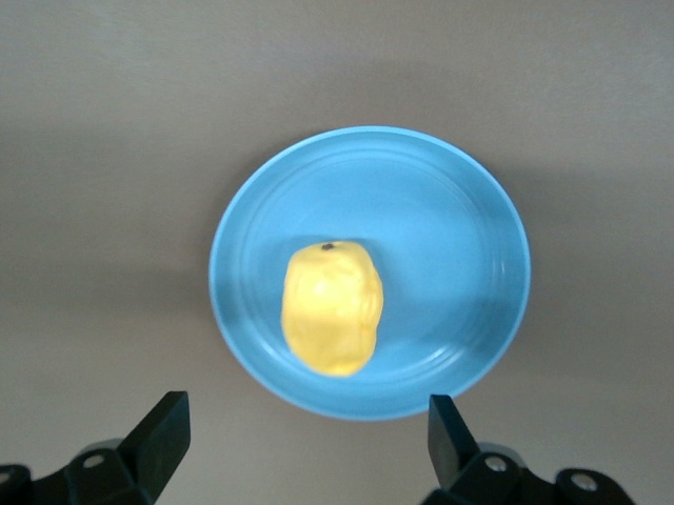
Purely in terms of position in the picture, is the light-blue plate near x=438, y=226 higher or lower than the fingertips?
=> higher
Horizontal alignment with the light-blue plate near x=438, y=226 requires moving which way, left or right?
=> right
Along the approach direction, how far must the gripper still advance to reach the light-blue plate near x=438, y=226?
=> 10.0 cm
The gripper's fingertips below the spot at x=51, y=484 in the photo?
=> no
